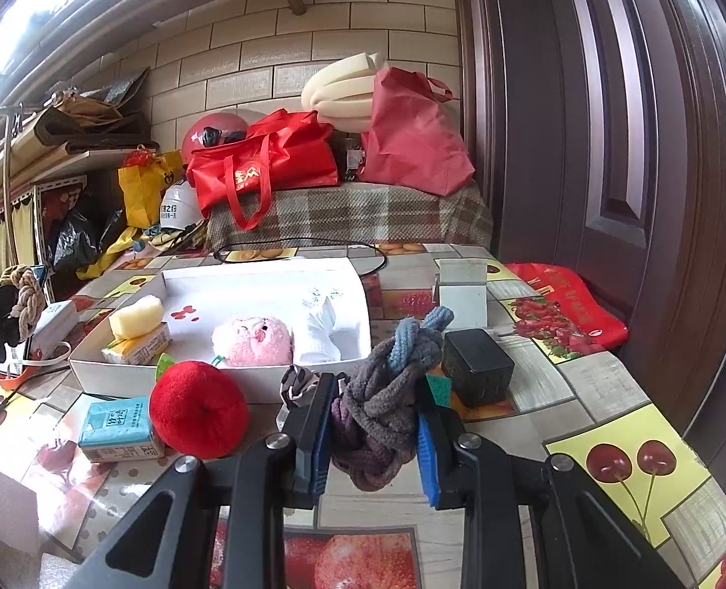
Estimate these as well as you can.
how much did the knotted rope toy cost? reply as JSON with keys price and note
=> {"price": null, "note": "can't tell the price from a photo"}
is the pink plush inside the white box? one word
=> Yes
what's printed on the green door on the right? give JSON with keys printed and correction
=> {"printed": null, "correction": "the door on the right is dark brown, not green, and no print is visible on it"}
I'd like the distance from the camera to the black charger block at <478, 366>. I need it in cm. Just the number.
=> 22
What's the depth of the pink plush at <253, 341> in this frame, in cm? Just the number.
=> 24
